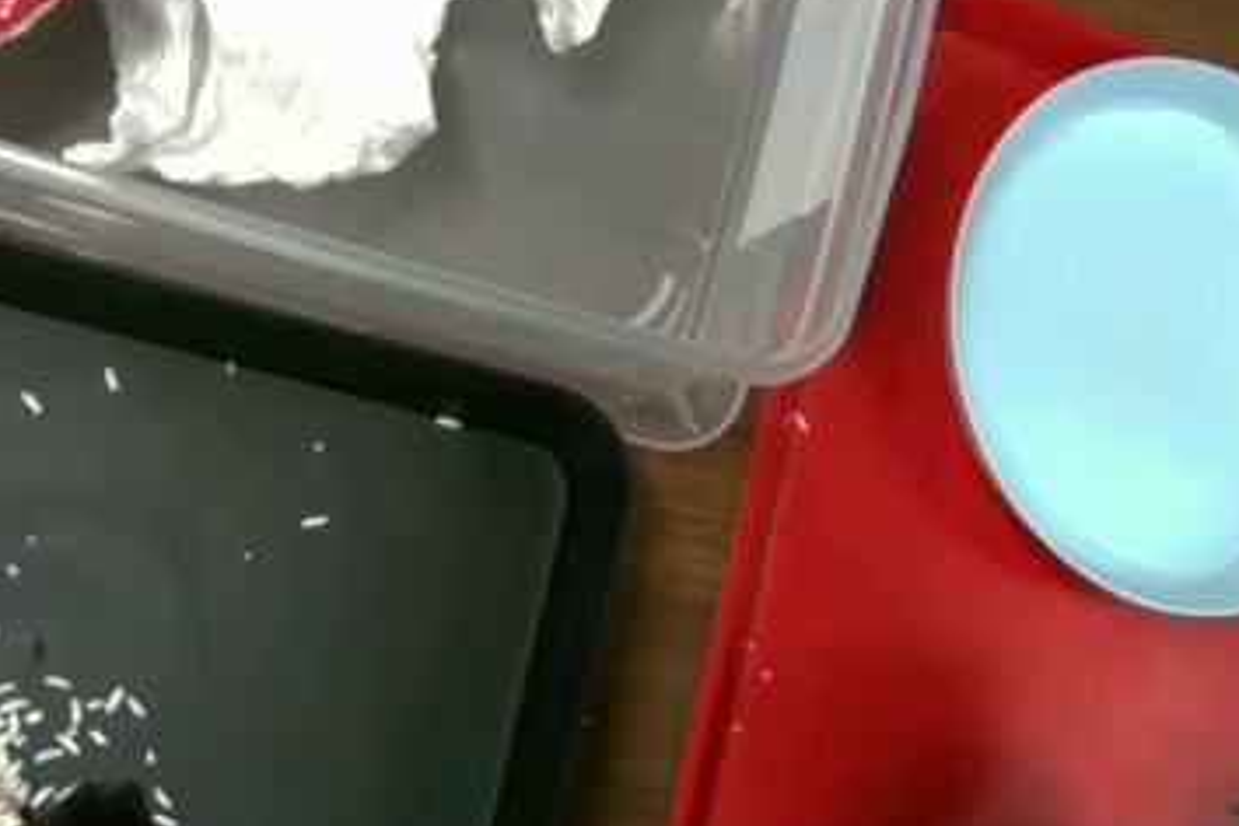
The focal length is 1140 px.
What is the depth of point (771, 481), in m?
0.342
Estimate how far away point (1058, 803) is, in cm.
36.1
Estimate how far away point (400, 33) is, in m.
0.299
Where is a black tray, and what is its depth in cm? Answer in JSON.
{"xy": [358, 666], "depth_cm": 30.3}
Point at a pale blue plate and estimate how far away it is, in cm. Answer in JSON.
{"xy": [1184, 344], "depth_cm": 39.0}
